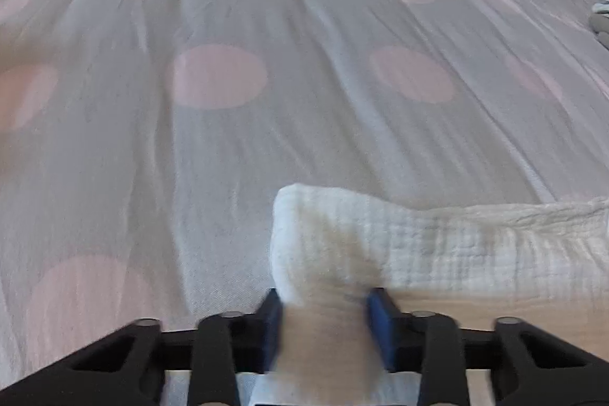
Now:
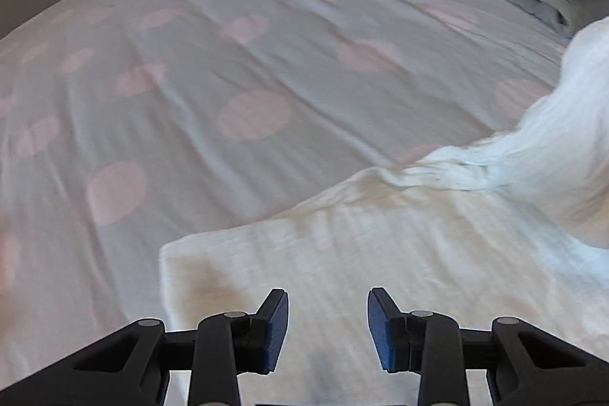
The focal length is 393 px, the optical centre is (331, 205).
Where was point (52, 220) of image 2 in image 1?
[114, 72]
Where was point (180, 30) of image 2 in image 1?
out of view
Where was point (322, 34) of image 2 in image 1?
[489, 35]
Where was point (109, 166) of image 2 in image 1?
[217, 45]
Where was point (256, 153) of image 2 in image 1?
[412, 114]
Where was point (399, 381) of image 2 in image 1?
out of view
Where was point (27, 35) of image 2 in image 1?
out of view
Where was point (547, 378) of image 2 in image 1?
on the gripper
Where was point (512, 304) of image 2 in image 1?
out of view
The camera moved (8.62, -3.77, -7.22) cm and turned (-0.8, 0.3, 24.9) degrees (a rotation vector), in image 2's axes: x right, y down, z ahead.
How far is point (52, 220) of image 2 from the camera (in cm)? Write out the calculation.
Match in image 1: (114, 72)
Lens distortion: too large to triangulate
Depth: about 30.0 cm
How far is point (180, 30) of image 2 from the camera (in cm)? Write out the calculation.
Match in image 1: out of view, so can't triangulate
Depth: about 48.8 cm
